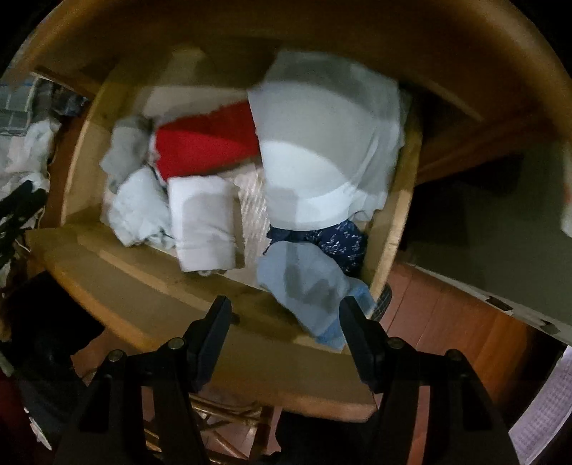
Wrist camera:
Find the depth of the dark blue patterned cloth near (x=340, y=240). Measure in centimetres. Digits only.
17.9
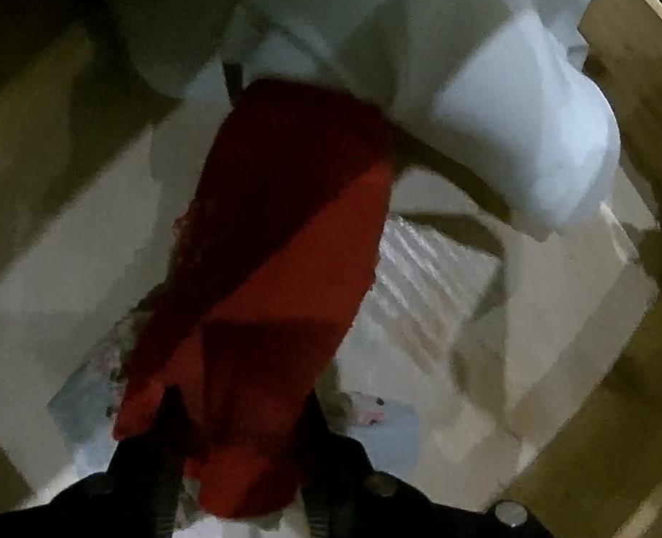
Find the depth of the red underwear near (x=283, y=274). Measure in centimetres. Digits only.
10.4
